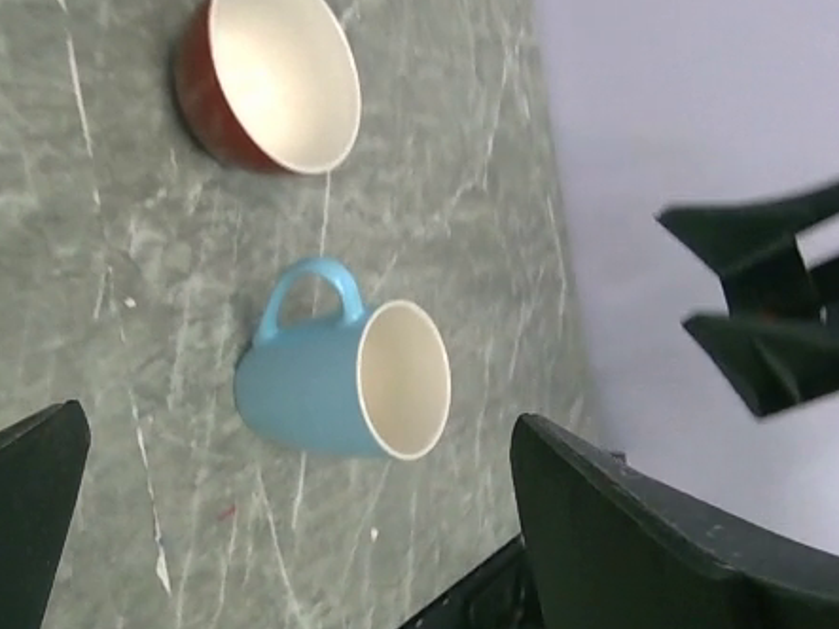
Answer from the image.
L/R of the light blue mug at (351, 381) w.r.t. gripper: right
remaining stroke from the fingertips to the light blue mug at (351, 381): 131 mm
